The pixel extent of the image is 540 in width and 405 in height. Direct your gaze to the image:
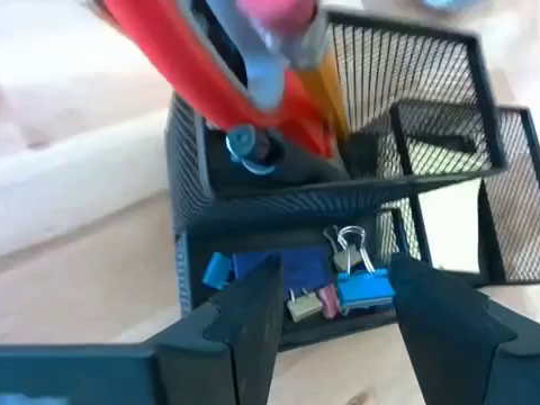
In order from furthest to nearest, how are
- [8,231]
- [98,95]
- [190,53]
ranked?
[98,95], [8,231], [190,53]

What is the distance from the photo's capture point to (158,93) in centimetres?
19.1

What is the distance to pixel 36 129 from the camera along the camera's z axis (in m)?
0.17

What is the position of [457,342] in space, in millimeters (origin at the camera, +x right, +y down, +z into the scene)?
(35, 26, 65)

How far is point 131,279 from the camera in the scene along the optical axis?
0.552 feet

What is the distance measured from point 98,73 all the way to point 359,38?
126 millimetres

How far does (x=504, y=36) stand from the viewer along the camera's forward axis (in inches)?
11.83

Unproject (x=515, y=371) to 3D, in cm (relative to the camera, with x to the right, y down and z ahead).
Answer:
(3.6, 2.5, 4.9)

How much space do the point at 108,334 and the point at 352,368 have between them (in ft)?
0.40

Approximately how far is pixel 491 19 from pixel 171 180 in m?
0.31

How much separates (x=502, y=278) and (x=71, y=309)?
25.7cm

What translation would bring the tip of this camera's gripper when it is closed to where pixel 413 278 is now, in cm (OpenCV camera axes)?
(1.4, -0.2, -2.3)

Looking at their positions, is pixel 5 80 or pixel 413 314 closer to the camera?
pixel 413 314

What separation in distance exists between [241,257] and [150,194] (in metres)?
0.05

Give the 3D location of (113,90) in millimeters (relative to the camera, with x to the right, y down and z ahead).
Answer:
(-76, -54, 184)

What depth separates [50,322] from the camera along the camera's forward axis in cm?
15.6

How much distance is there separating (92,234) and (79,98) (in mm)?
65

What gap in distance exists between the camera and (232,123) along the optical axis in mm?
86

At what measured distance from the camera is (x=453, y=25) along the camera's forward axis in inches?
11.08

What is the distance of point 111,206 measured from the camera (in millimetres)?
172

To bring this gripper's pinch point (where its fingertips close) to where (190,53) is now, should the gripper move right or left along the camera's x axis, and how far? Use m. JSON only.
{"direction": "left", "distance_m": 0.035}

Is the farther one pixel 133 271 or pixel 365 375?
pixel 365 375

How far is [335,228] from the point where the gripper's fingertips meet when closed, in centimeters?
9.2

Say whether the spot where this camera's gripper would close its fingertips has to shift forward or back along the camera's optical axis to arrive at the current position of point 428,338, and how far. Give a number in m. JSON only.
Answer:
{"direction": "back", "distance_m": 0.031}

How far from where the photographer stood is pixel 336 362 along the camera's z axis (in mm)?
189

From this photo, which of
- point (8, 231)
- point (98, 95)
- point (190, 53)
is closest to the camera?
point (190, 53)
